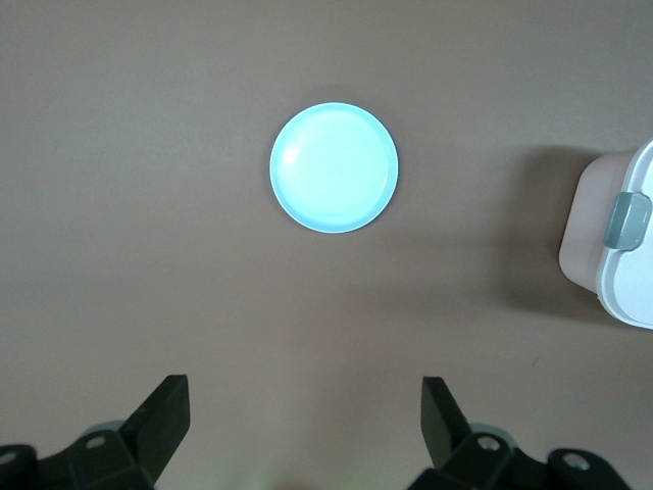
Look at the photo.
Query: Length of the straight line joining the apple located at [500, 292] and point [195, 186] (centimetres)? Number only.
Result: Can't see any apple.
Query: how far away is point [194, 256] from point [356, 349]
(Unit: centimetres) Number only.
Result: 29.4
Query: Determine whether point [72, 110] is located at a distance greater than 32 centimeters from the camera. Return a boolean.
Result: True
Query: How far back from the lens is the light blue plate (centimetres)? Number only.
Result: 58.3
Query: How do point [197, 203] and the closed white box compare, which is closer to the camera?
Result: closed white box
